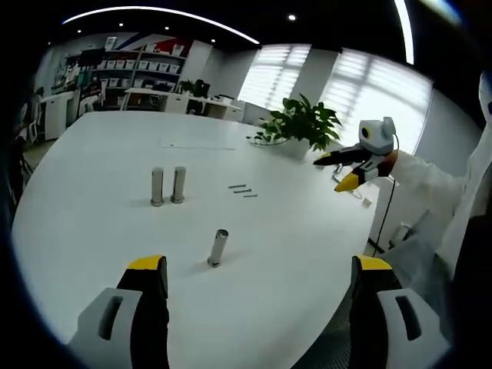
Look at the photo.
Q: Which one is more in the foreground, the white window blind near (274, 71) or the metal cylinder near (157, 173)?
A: the metal cylinder
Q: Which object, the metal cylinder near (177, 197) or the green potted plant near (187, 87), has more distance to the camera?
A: the green potted plant
